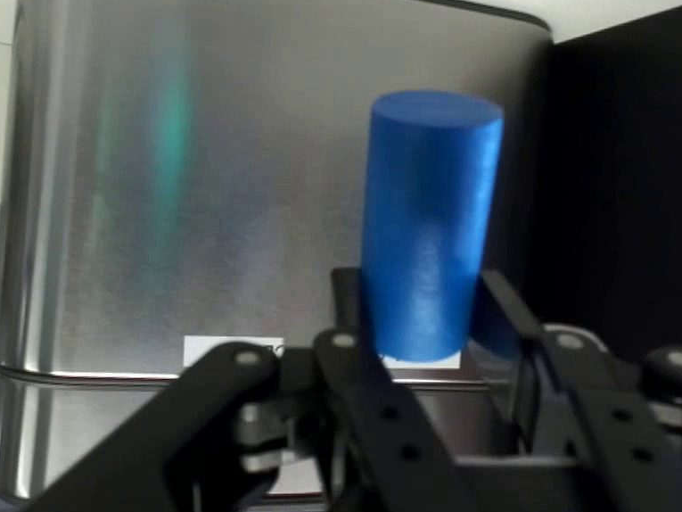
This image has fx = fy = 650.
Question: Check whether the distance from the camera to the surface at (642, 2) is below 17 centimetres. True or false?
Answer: False

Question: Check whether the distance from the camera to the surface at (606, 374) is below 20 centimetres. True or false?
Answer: True

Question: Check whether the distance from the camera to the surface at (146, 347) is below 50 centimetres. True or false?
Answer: True

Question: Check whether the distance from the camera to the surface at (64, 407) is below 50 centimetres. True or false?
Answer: True

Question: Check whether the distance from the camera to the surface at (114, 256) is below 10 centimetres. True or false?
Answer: False

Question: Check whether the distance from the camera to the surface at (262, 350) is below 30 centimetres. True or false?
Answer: True

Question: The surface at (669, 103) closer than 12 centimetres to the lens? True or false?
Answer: False

